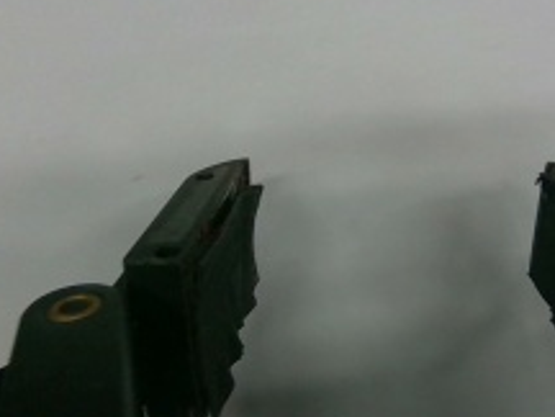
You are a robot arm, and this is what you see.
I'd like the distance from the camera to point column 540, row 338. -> about 0.126 metres
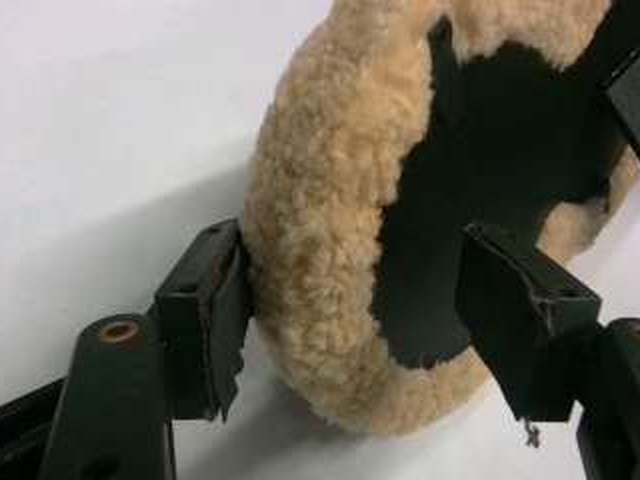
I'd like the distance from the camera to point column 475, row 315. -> about 0.090 metres
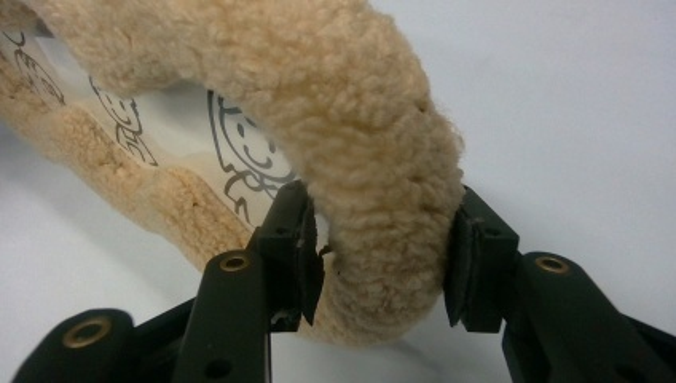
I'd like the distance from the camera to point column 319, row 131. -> about 0.072 metres
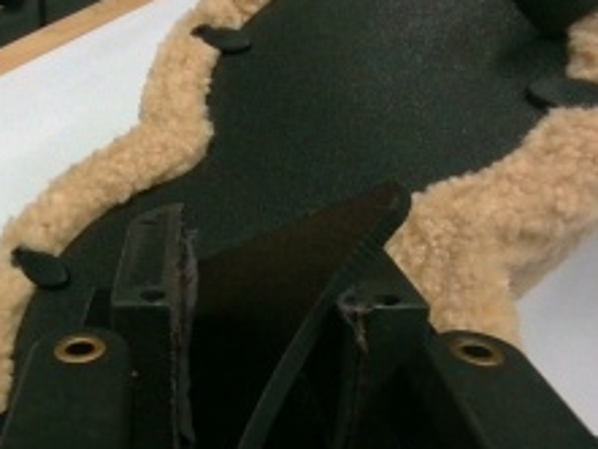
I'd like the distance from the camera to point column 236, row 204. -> about 0.141 metres
